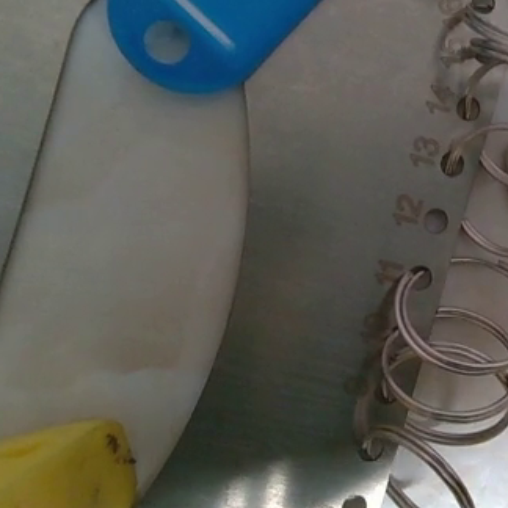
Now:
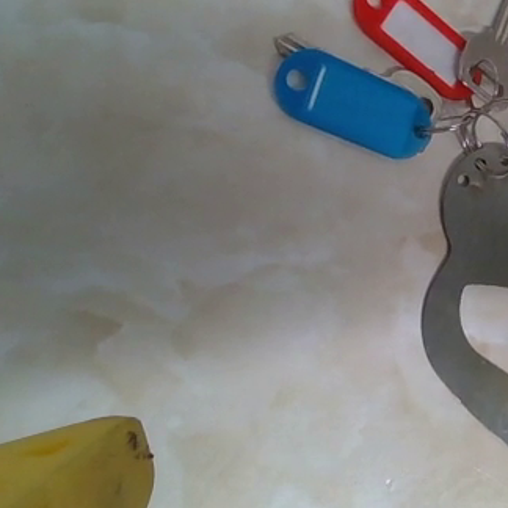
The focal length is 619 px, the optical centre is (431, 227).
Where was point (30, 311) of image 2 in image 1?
out of view
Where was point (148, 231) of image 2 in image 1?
out of view
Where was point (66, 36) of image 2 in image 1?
[87, 398]
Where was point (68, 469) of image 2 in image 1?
on the gripper
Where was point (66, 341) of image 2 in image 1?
out of view
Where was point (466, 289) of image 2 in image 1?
out of view
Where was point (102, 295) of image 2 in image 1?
out of view
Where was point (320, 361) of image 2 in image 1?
out of view
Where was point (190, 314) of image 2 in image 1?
out of view
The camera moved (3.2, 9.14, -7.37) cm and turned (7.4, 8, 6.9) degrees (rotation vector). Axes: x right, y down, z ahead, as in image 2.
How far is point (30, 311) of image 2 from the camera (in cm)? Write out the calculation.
Same point in image 1: out of view, so can't triangulate
Depth by eye: about 14.3 cm
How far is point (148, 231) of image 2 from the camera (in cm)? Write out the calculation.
Same point in image 1: out of view, so can't triangulate
Depth by eye: about 15.7 cm
